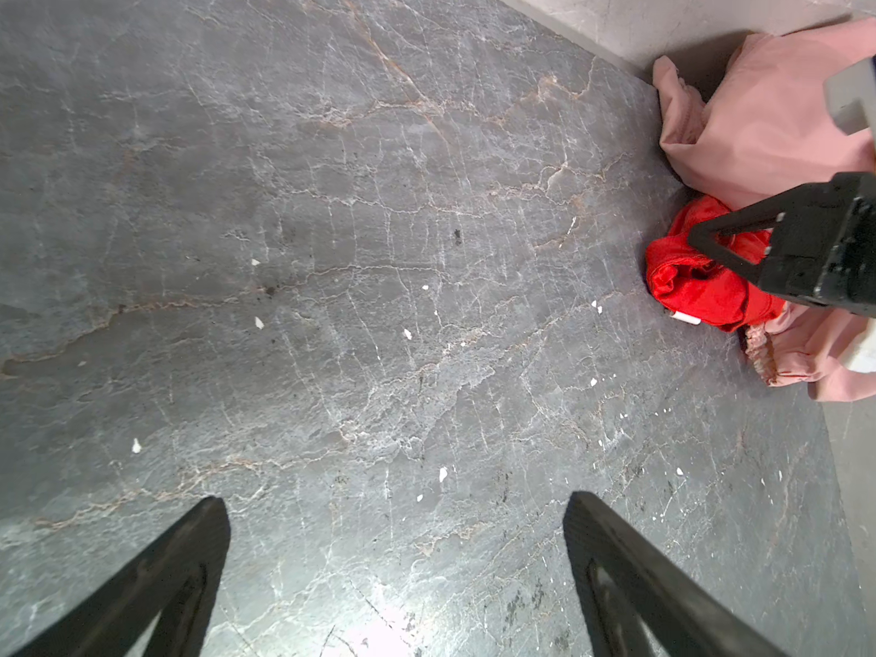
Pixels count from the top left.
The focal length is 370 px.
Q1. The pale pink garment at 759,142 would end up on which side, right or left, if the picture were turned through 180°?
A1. left

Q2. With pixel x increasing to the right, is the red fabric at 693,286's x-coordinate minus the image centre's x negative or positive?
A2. positive

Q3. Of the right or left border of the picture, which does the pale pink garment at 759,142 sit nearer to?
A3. right

